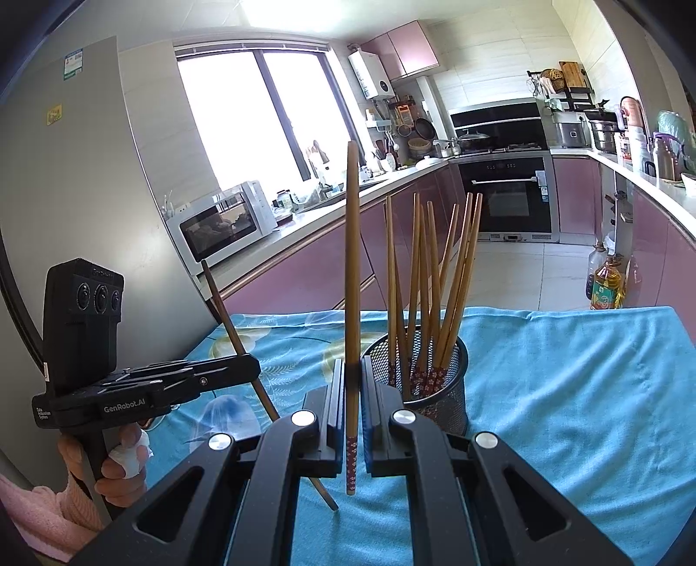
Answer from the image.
Operator: Point (420, 243) is how far from the camera?
A: 0.22 meters
B: 0.77 meters
C: 0.41 meters
Robot: A: 0.22 meters
Operator: What's the distance from my viewpoint to point (285, 193)?
A: 1.54 meters
B: 0.72 meters
Robot: A: 1.54 meters
Operator: Report the depth value at point (453, 149).
A: 1.39 meters
B: 4.88 meters
C: 3.21 meters
D: 2.11 meters
Robot: D: 2.11 meters
Operator: How much farther from the viewer is point (403, 180) than point (501, 322)?
A: 1.13 meters
B: 2.05 meters
Robot: A: 1.13 meters
Operator: Determine whether point (153, 179) is positioned farther from the camera than point (491, 126).
A: Yes
B: No
Robot: B: No
